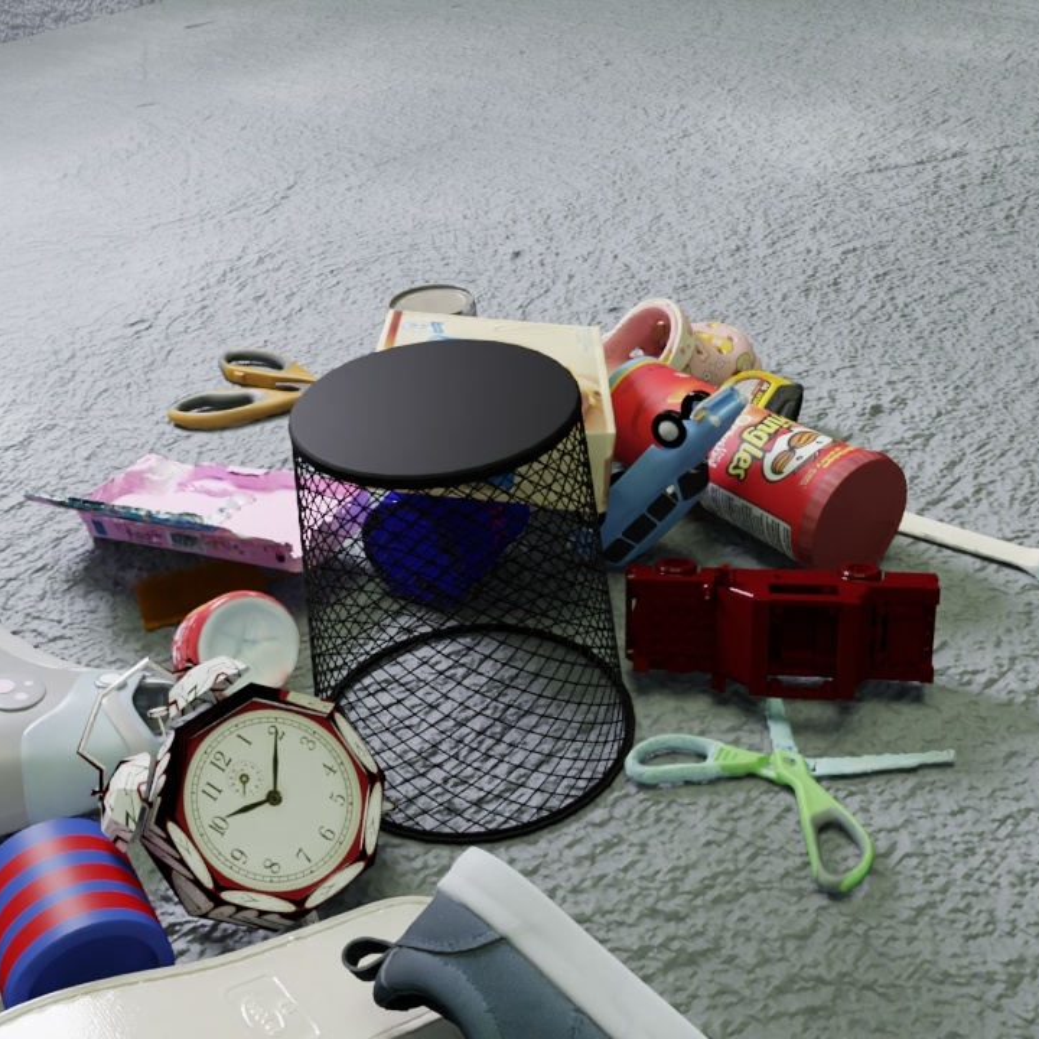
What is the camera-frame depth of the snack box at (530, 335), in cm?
86.1
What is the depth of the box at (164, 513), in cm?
90.2
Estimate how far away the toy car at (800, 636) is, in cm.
73.4
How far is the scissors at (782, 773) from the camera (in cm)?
69.5
